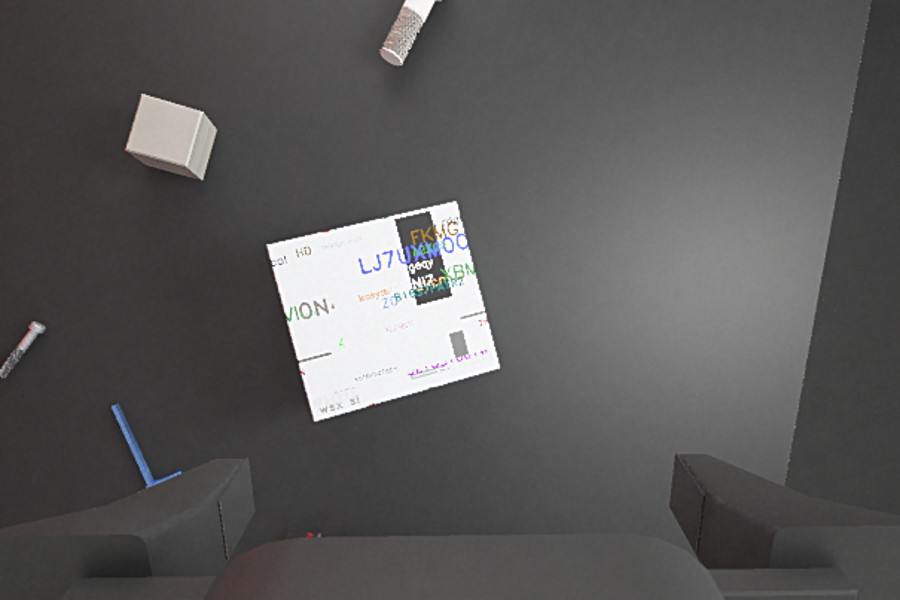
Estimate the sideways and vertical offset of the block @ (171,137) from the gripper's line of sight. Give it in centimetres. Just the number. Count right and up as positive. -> -19.9, 7.9
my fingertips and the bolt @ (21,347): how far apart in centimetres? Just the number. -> 41.4
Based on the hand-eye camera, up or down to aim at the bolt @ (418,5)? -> up
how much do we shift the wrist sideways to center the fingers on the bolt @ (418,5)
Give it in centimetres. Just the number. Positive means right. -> -3.3
